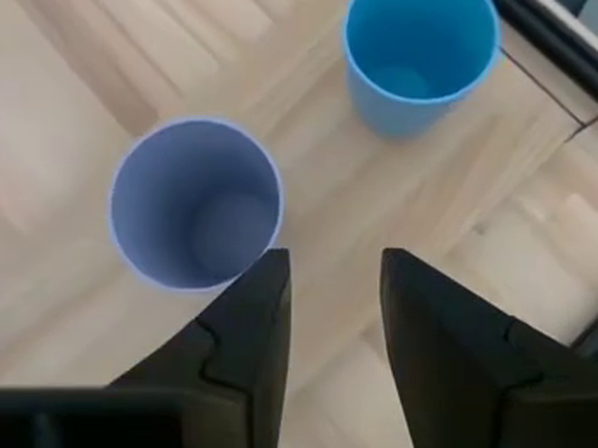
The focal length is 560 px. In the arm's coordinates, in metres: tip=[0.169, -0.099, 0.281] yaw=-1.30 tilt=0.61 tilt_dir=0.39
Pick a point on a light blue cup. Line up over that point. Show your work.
Light blue cup: pixel (423, 40)
Spot straight below the gripper: (338, 300)
Error right in the image: about 0.054 m
Error up in the image: about 0.157 m
Image right, in the arm's axes = (cos(yaw), sin(yaw)) = (cos(-1.30), sin(-1.30)) = (0.267, -0.964)
Image up, in the arm's axes = (-sin(yaw), cos(yaw)) = (0.964, 0.267)
Move = error right * image right + error up * image up = 0.054 * (0.267, -0.964) + 0.157 * (0.964, 0.267) = (0.166, -0.010) m
Goal = tip + move = (0.169, -0.099) + (0.166, -0.010) = (0.335, -0.109) m
Length of the move = sqrt(0.166^2 + (-0.010)^2) = 0.166 m
Lined up before moving (within 0.02 m)? 0.166 >= 0.02, so no
